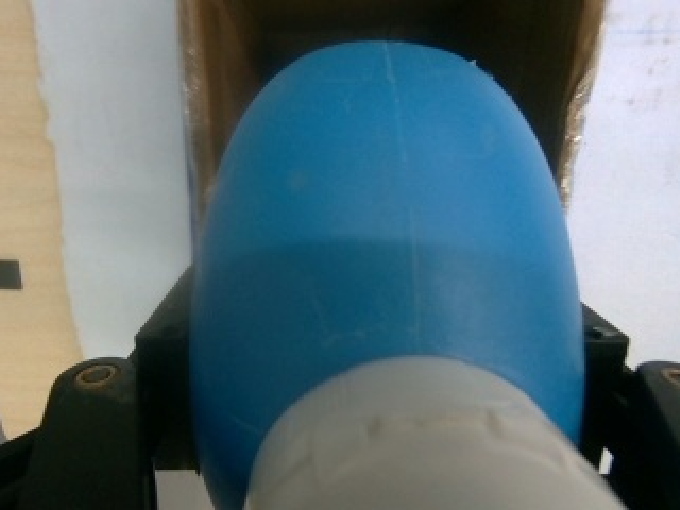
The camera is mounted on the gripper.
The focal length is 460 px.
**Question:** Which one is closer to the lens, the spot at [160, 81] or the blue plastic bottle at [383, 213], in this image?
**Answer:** The blue plastic bottle at [383, 213]

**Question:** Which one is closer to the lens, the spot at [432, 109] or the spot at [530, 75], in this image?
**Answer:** The spot at [432, 109]

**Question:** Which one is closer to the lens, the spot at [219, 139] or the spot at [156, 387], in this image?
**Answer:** The spot at [156, 387]

